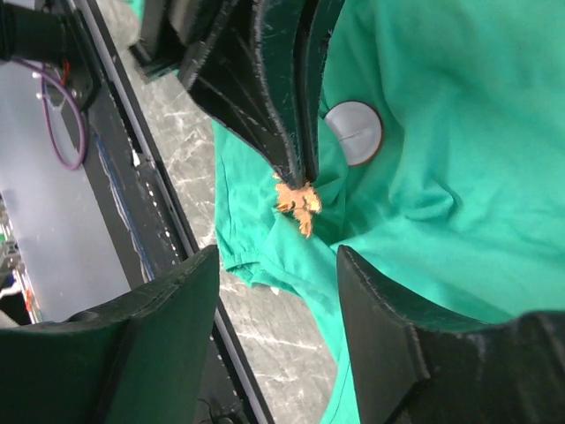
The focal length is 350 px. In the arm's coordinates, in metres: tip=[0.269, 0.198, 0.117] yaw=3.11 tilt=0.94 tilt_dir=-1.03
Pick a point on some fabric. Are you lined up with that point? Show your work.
Fabric: pixel (454, 211)
Spot straight below the gripper: (373, 223)
Offset right in the image ~ 0.048 m
Offset up in the image ~ 0.012 m
Image right, in the arm's axes = (cos(yaw), sin(yaw)) = (cos(3.11), sin(3.11)) = (-1.000, 0.032)
Image up, in the arm's axes = (-sin(yaw), cos(yaw)) = (-0.032, -1.000)
Move = offset right * image right + offset up * image up = 0.048 * (-1.000, 0.032) + 0.012 * (-0.032, -1.000) = (-0.048, -0.010) m
Goal = tip + move = (0.269, 0.198) + (-0.048, -0.010) = (0.221, 0.188) m
Length of the move = sqrt((-0.048)**2 + (-0.010)**2) = 0.049 m
Lined up (within 0.02 m)? 0.049 >= 0.02, so no
